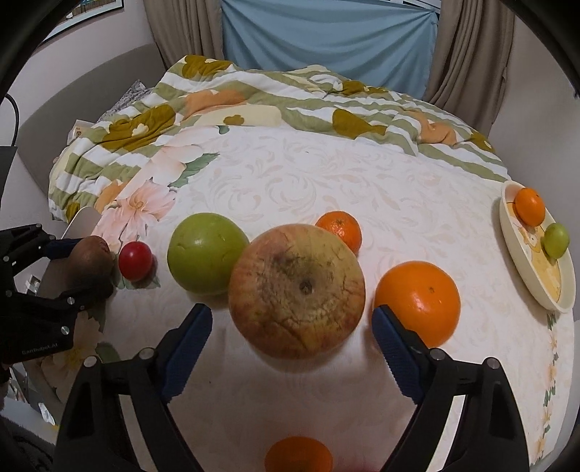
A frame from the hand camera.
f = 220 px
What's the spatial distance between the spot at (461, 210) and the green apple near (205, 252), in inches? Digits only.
10.2
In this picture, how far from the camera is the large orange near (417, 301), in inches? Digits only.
4.0
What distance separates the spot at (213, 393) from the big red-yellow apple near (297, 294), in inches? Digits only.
3.7
